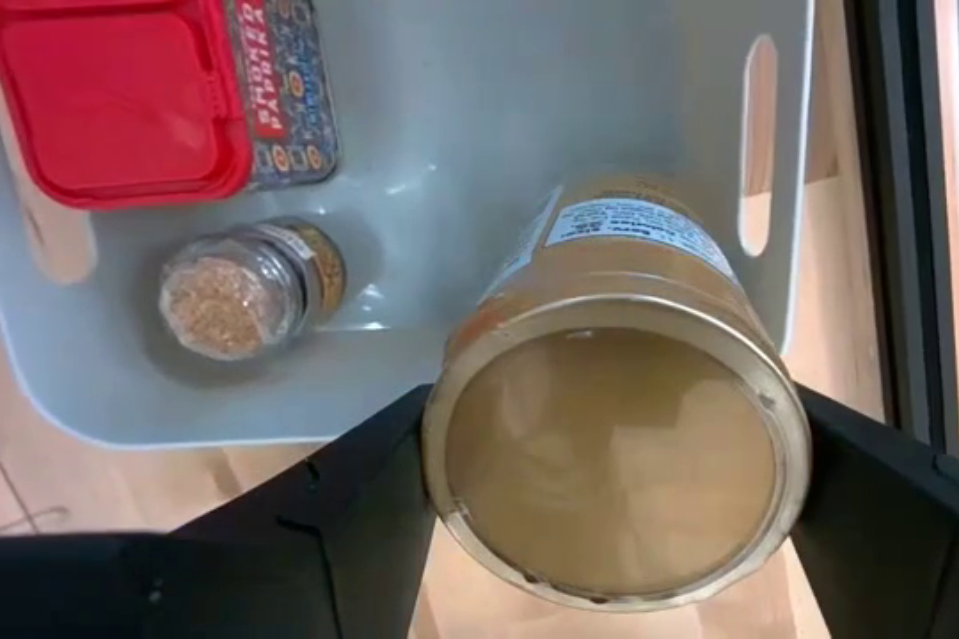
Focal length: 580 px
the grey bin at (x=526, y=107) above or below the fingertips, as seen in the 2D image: above
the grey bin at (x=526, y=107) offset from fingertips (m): 0.022 to the left, 0.053 up, 0.127 forward
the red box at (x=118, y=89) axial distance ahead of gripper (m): 0.036
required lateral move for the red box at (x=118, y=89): left
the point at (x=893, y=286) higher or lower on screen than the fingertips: higher
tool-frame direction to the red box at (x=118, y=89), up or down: up
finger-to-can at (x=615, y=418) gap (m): 0.026
